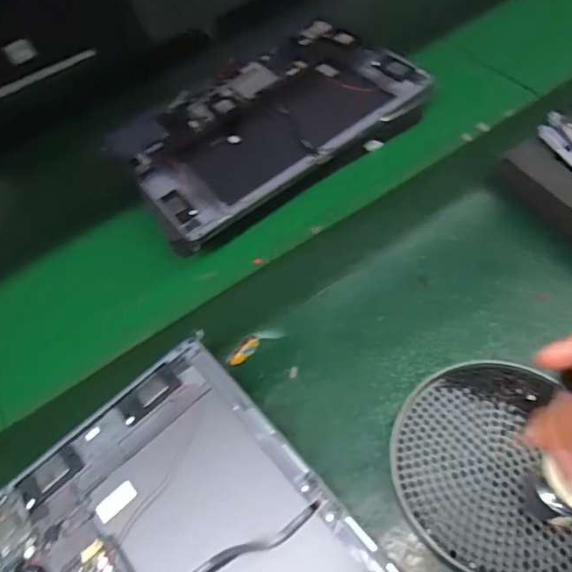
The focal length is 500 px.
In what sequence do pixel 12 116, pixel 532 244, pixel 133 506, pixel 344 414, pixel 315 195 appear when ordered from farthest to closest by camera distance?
pixel 12 116 → pixel 315 195 → pixel 532 244 → pixel 344 414 → pixel 133 506

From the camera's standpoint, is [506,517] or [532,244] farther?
[532,244]

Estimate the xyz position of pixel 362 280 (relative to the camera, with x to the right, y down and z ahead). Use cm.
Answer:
(5.5, -0.4, 36.0)

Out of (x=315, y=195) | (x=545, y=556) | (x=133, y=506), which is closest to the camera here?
(x=545, y=556)

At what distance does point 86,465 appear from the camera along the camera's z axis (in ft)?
0.966

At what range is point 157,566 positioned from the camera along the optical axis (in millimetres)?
261

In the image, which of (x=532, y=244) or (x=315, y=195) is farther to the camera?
(x=315, y=195)

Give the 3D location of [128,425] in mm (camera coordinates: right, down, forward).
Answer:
(-95, 84, 302)

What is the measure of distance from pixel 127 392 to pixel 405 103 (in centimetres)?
31.6

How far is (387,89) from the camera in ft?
1.428

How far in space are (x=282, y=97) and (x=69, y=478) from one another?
0.349m

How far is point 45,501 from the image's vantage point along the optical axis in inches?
11.26

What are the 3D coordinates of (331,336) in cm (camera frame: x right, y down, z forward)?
(3.1, 3.4, 33.9)

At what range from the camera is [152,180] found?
0.422 m

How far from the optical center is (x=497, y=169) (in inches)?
15.62

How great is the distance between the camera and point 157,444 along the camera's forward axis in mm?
296

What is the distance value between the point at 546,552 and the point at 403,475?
7.7 cm

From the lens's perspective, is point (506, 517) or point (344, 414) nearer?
point (506, 517)

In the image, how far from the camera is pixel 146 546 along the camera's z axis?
0.267m

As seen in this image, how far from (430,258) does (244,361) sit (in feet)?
0.499

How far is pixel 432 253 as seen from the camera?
14.30 inches

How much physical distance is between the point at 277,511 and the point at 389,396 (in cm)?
10.0

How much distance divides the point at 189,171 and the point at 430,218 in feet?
0.656
